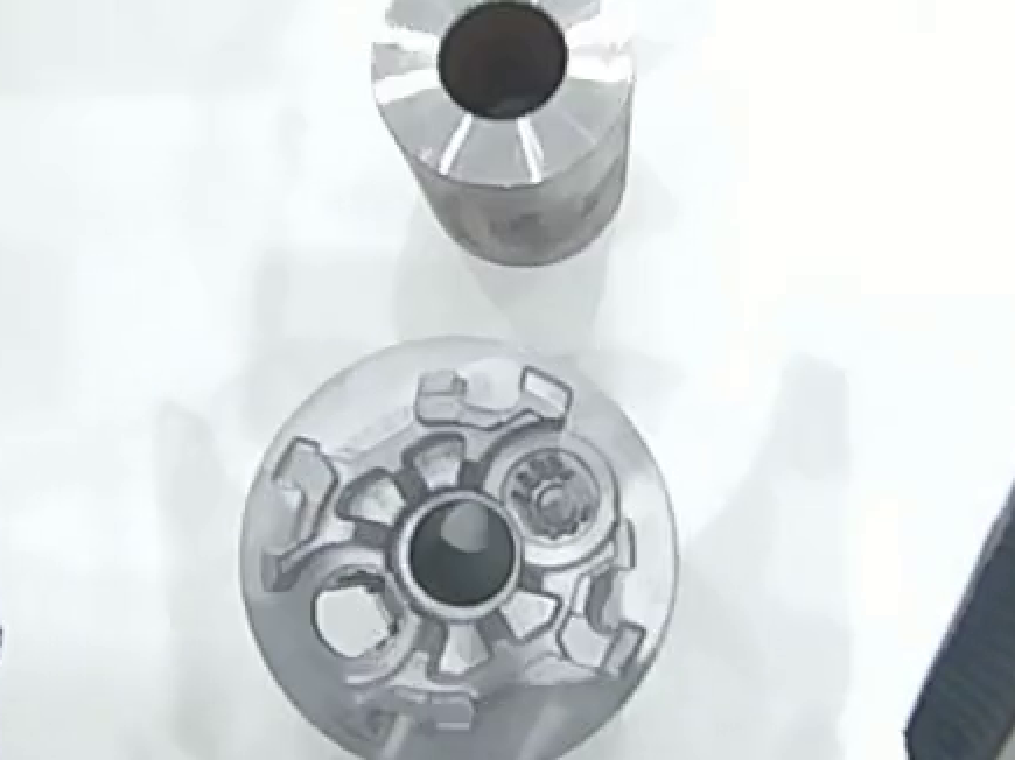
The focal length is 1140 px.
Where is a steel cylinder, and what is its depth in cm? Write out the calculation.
Pixel: (502, 92)
Opposite edges: (374, 90), (630, 109)
Size in the image = sqrt((630 - 374)^2 + (109 - 90)^2) = 257 px
Physical size: about 3.7 cm
Depth = focal length * physical size / size in the image = 1140 * 3.7 / 257 = 16.4 cm
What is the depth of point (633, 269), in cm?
20.8
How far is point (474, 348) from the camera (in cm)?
15.6
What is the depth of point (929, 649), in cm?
19.6
